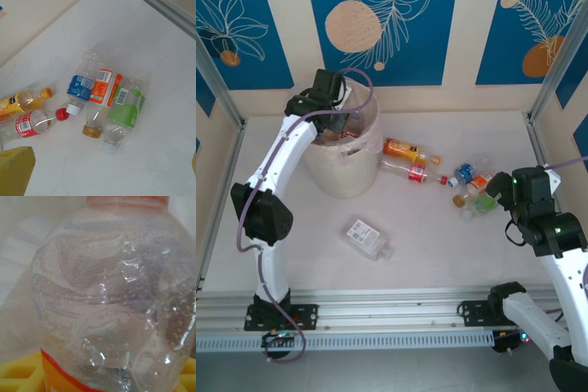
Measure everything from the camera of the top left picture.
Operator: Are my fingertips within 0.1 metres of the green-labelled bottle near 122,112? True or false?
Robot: false
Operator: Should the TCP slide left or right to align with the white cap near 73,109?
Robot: Left!
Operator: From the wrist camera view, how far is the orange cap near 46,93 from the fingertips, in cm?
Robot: Around 36.8 centimetres to the orange cap near 46,93.
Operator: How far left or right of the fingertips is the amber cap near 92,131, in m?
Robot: 0.044 metres to the left to line up with the amber cap near 92,131.
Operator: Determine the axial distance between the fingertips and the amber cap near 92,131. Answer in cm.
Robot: That'd be 20.2 centimetres.
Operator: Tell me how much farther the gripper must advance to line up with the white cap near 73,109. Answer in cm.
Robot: 24.9 centimetres.
